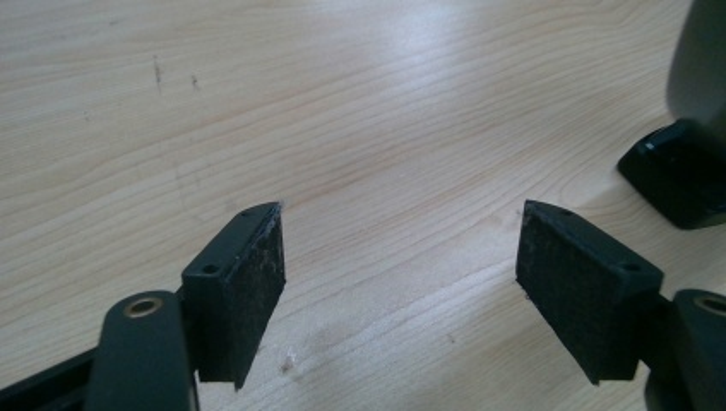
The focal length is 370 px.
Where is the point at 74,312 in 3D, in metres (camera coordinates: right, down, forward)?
(-0.121, 0.045, 0.154)

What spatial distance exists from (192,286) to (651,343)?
8.5cm

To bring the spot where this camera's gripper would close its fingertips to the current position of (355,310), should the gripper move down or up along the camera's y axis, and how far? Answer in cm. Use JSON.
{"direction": "down", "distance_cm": 3.6}

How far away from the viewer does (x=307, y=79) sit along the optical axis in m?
0.23

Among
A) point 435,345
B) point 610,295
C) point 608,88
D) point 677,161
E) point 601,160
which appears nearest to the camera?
point 610,295

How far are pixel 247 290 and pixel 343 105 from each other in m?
0.16

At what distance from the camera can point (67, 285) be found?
0.526 ft

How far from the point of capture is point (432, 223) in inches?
6.91

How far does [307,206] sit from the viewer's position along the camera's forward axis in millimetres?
182

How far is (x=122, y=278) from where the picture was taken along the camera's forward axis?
16.2 centimetres

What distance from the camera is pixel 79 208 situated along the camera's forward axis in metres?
0.18

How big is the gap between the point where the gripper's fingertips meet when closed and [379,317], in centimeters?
5.4

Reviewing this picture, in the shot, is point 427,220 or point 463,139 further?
point 463,139

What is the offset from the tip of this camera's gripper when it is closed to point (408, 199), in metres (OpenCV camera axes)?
(0.012, -0.010, 0.069)

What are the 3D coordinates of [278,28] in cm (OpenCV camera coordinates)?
(-6.1, -12.5, 26.2)

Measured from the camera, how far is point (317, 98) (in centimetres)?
22.3

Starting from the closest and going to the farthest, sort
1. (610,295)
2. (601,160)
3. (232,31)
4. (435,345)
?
(610,295), (435,345), (601,160), (232,31)

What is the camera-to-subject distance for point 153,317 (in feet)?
0.21

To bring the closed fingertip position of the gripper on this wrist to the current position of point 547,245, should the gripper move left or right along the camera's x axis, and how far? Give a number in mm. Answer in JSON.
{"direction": "right", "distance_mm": 35}

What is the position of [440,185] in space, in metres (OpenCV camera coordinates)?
(0.039, -0.010, 0.187)

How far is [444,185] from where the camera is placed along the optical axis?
0.613ft

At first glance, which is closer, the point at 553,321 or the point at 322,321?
the point at 553,321

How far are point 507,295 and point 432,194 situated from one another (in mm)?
58

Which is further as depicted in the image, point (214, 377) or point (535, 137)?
point (535, 137)

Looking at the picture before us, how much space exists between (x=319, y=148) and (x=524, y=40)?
16.4 cm

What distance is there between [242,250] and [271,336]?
0.275ft

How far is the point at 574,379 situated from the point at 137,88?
0.28 m
